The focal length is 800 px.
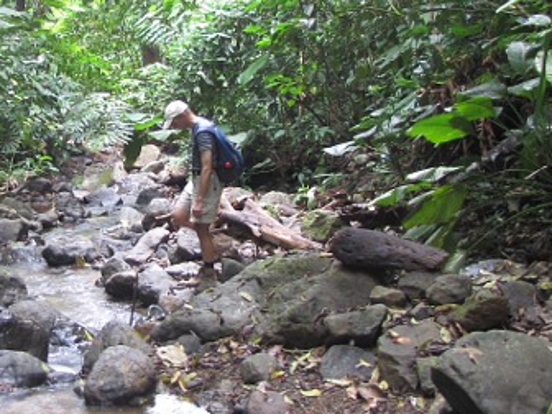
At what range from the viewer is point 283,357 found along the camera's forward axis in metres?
4.80

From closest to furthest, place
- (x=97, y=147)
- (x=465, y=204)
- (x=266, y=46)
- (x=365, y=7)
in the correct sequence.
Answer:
(x=465, y=204)
(x=365, y=7)
(x=266, y=46)
(x=97, y=147)

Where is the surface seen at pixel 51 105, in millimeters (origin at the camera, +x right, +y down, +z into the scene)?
(-3221, -1452, 11107)

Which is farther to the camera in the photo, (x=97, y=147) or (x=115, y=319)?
(x=97, y=147)

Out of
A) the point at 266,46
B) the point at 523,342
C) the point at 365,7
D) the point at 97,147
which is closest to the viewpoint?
the point at 523,342

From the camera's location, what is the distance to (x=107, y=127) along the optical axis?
39.7ft

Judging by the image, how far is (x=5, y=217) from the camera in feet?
30.8

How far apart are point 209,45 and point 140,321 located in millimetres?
5520

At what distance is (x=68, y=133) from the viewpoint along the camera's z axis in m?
12.3

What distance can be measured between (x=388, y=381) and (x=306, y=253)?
1801 mm

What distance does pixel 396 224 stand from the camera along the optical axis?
6552 millimetres

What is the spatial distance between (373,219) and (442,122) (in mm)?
2794

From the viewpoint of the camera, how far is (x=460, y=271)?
4.88 metres

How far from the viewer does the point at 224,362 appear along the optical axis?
4968 mm

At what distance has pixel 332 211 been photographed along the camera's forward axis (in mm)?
7573

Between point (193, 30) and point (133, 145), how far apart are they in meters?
3.10

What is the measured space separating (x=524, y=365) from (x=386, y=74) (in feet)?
14.0

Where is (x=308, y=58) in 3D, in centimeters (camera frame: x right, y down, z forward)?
(31, -155, 844)

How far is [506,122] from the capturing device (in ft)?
18.1

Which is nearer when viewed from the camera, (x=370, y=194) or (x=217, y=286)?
(x=217, y=286)

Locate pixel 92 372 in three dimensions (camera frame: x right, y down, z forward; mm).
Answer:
(-1074, 970, 4629)

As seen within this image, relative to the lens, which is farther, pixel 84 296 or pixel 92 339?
pixel 84 296

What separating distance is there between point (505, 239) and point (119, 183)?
8.49m
